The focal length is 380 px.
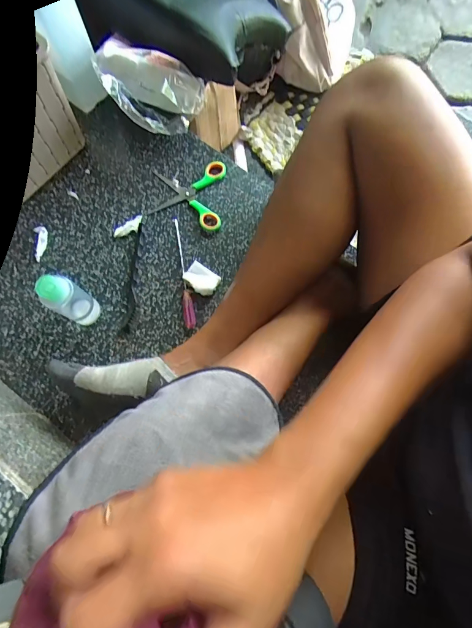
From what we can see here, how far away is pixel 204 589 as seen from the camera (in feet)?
0.579

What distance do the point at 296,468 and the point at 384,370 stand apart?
98mm

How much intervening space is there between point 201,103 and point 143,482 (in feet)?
1.879

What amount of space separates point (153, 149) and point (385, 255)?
1.371ft

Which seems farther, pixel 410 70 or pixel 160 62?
pixel 160 62

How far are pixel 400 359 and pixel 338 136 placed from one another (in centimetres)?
29.5

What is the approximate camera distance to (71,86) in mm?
619

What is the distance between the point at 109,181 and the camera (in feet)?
2.066

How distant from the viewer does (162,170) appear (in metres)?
0.635

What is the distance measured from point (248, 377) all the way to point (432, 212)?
11.98 inches

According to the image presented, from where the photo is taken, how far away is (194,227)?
0.614 m

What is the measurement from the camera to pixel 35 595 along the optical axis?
0.194 meters

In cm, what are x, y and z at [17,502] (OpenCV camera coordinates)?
(-20.8, 17.9, 35.9)

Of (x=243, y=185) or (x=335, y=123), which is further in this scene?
(x=243, y=185)

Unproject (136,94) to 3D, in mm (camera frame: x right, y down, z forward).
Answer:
(-151, -333, 571)

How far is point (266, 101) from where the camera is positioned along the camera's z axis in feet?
2.750

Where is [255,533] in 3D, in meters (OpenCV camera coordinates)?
(0.010, 0.115, 0.198)

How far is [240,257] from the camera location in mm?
607

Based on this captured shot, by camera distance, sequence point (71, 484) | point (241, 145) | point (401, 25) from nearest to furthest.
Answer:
point (71, 484)
point (241, 145)
point (401, 25)

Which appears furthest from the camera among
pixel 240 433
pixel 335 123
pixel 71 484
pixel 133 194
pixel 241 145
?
pixel 241 145

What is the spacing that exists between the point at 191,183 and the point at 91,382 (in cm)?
36.0

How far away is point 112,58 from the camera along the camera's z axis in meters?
0.527

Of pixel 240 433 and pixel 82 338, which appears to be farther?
pixel 82 338
